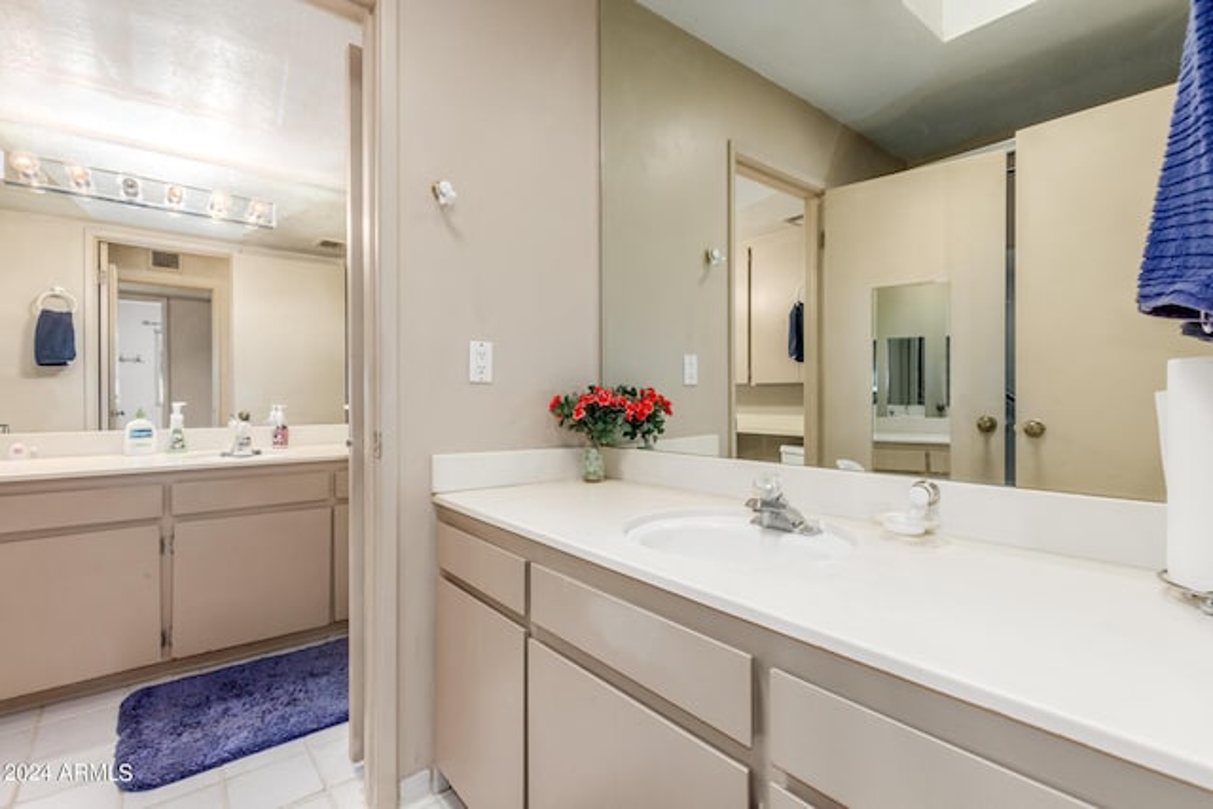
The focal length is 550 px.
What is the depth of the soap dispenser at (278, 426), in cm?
273.6
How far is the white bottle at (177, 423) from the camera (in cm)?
247.9
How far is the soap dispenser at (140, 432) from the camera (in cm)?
232.8
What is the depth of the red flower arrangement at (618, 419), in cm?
169.8
